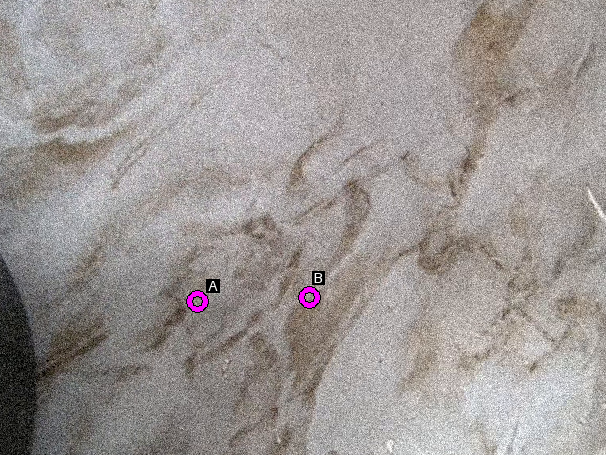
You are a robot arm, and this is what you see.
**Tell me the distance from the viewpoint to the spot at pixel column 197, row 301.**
The depth of the spot at pixel column 197, row 301 is 0.178 meters.

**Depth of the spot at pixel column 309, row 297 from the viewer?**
Seen from the camera, the spot at pixel column 309, row 297 lies at a depth of 0.181 meters.

